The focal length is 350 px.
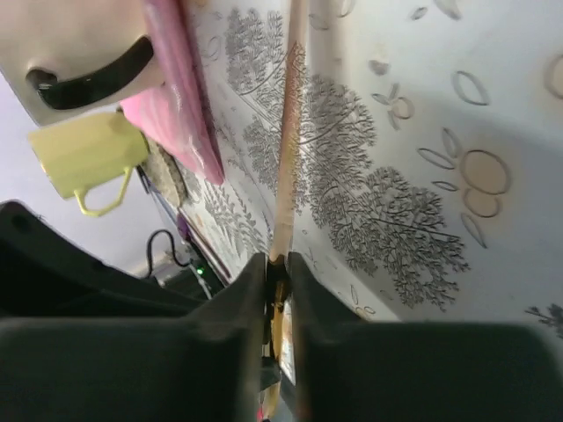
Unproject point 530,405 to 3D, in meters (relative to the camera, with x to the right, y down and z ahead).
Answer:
(0.021, 0.016, 0.029)

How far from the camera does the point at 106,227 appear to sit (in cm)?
73.0

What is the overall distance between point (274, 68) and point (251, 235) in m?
0.139

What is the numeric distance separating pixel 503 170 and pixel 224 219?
236 mm

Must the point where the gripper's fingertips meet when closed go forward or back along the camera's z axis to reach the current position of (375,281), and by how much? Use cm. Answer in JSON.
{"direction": "back", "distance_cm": 1.8}

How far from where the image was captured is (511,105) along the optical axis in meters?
0.063

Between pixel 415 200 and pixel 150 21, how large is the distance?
150mm

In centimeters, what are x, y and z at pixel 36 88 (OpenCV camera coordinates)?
(-11.9, -6.2, 16.6)

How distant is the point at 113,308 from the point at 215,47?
0.122m

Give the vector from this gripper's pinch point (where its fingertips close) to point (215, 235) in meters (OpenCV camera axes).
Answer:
(-0.066, 0.001, 0.202)

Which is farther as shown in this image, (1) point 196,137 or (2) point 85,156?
(2) point 85,156

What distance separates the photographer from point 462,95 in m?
0.070

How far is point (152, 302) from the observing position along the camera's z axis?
0.465 ft

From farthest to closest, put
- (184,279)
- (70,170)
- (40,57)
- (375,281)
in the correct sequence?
(184,279) > (70,170) > (40,57) > (375,281)

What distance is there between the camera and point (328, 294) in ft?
0.314

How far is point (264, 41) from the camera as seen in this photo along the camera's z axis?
12.3 cm

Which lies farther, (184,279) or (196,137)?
(184,279)

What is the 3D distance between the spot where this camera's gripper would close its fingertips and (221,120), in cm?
9.0

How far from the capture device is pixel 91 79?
6.43 inches

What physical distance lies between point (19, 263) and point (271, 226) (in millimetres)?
119

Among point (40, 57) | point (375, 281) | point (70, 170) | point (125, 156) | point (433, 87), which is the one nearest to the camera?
point (433, 87)

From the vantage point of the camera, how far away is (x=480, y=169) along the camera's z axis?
0.243 feet

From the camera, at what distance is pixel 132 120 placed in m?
0.301

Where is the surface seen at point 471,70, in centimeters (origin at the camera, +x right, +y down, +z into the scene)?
(3.7, -2.8, 6.7)

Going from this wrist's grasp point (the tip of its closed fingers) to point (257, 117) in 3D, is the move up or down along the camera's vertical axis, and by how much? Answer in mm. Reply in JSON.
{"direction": "up", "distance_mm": 63}

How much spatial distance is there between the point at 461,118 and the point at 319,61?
1.87 inches

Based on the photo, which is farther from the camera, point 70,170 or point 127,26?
point 70,170
